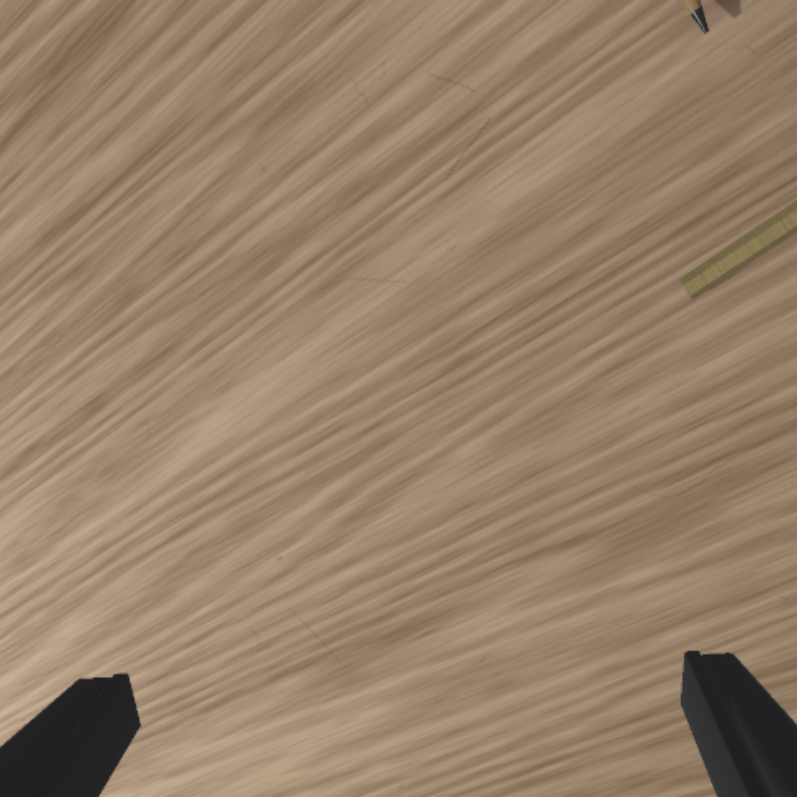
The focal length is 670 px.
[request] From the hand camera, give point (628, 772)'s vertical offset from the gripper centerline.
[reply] down 0.082m
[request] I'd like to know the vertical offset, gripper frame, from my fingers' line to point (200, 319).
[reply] up 0.041m
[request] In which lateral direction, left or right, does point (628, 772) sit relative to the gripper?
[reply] right
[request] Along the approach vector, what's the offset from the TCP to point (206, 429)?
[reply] roughly 0.095m
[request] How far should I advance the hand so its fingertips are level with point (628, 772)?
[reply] roughly 0.056m
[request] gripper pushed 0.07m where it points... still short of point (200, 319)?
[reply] yes
